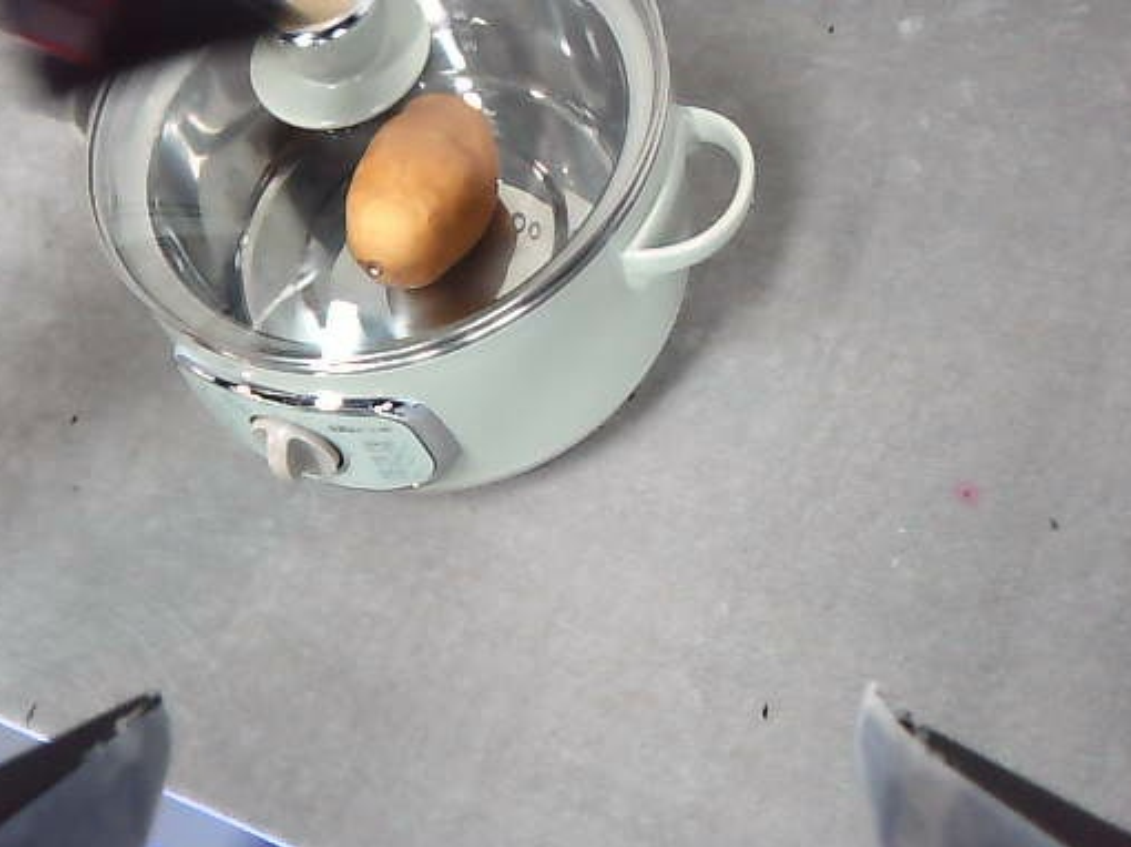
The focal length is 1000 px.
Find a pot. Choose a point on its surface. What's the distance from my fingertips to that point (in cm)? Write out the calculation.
Where the fingertips would meet: pixel (533, 721), depth ~ 13.4 cm
Pot: pixel (548, 364), depth ~ 39.6 cm
Forward = object depth - fingertip depth = 39.6 - 13.4 = 26.2 cm
Right of the fingertips ~ 0.6 cm
Down from the fingertips ~ -9.1 cm
Total distance = sqrt(forward**2 + right**2 + down**2) = sqrt(26.2**2 + 0.6**2 + (-9.1)**2) = 27.7 cm
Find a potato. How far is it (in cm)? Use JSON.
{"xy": [422, 191], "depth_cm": 42.3}
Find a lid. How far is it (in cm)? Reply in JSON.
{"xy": [548, 92], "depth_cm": 47.5}
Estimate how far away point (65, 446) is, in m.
0.541
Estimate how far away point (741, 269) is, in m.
0.507
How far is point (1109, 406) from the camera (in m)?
0.449
